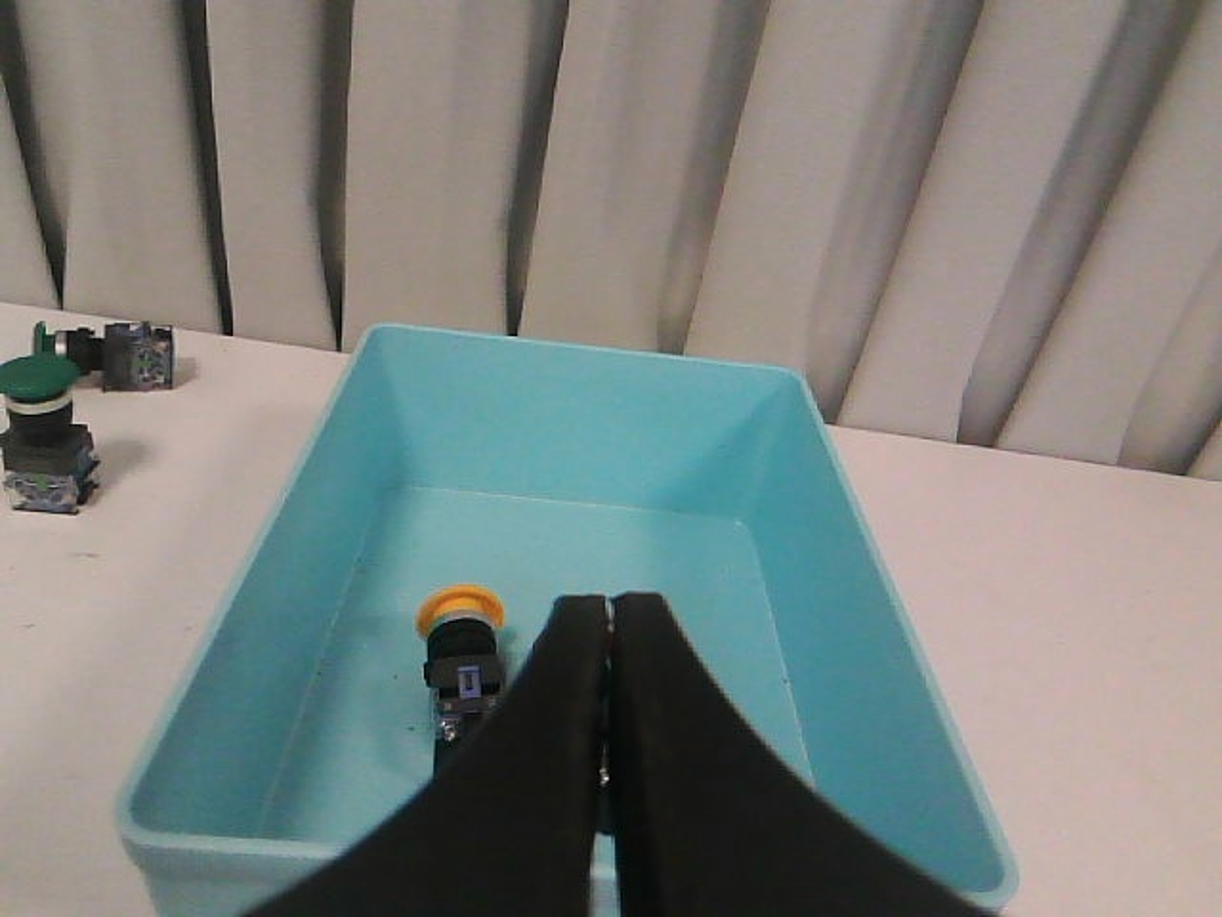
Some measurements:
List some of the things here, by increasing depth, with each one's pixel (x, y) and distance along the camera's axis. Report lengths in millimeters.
- light blue plastic bin: [531, 472]; 541 mm
- beige curtain: [995, 222]; 583 mm

